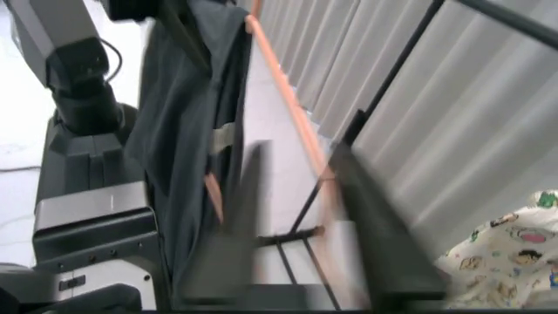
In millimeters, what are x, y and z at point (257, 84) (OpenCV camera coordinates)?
(-166, -589, 2293)

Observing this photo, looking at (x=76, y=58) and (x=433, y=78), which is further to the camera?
(x=433, y=78)

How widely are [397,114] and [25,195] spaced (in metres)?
1.777

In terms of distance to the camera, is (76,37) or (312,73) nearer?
(76,37)

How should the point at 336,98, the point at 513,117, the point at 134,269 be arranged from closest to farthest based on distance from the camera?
the point at 134,269, the point at 513,117, the point at 336,98

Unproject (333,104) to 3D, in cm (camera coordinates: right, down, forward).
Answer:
(38.1, -35.8, 192.9)

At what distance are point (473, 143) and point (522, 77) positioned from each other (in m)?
0.290

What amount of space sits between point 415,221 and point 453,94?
2.070 feet

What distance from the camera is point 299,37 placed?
2.285 metres

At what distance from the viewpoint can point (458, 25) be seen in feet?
3.890

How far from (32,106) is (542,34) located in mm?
2033

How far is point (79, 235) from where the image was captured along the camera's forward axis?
374 mm

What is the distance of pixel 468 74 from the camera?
1.183 m

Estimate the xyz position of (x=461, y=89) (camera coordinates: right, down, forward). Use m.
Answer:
(0.802, -0.292, 1.214)

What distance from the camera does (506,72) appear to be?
3.424 ft

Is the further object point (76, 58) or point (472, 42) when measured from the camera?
point (472, 42)

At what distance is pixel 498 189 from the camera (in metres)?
1.085

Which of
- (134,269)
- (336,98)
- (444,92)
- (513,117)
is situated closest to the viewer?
(134,269)

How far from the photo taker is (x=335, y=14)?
1.838 metres

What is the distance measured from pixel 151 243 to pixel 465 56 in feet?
4.474

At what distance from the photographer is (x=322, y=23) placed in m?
1.947

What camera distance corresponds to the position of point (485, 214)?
113.0cm

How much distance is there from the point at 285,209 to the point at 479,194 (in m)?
0.861
